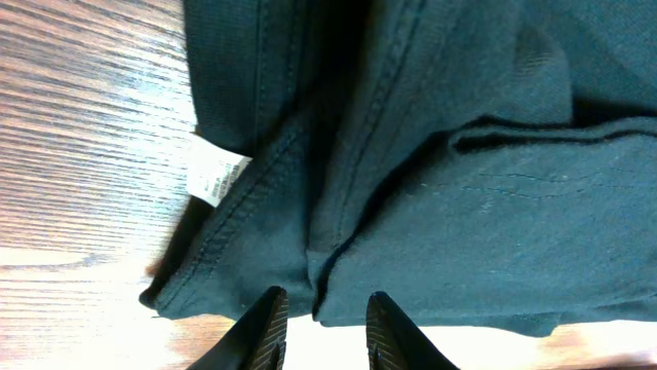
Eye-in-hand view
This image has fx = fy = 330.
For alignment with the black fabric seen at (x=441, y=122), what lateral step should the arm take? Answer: 3.4 cm to the right to line up with the black fabric.
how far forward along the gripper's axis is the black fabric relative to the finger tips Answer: About 2.7 cm along the axis.
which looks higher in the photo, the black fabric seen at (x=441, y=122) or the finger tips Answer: The black fabric seen at (x=441, y=122) is higher in the photo.
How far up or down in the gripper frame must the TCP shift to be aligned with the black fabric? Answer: Around 4.5 cm up, I think.
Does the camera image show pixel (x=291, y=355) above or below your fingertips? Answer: In the camera image, pixel (x=291, y=355) is below the fingertips.
